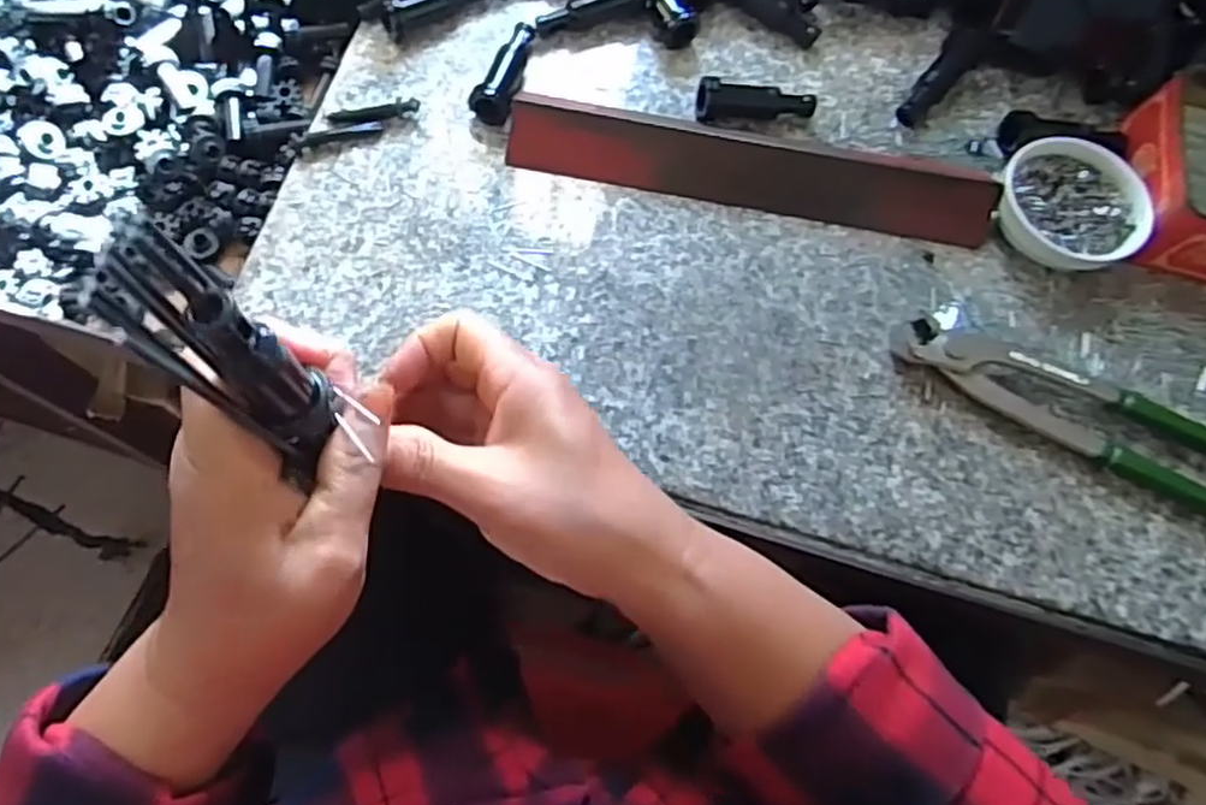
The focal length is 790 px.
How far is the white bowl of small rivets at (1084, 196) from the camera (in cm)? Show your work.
Endpoints: (995, 214), (1155, 214)
True size ≈ 8.4 cm
Apparent size = 1155 - 995 = 160 px
Depth = focal length * true size / apparent size = 790 * 8.4 / 160 = 41.5 cm
